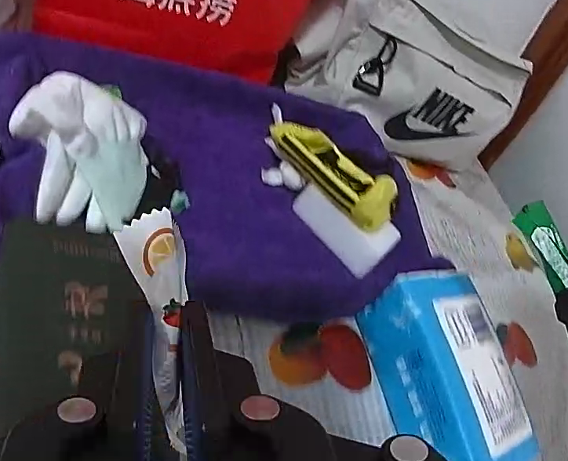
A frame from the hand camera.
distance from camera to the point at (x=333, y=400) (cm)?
Roughly 30.0 centimetres.
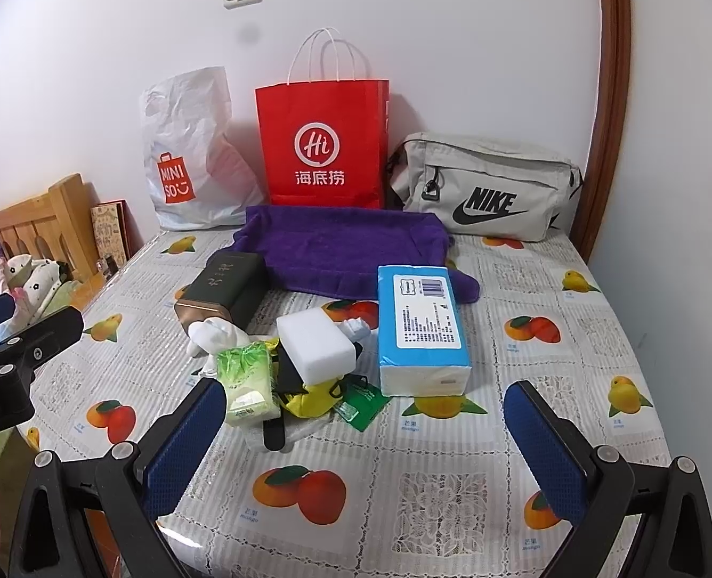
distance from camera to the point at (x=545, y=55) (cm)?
Roughly 46.9 centimetres.
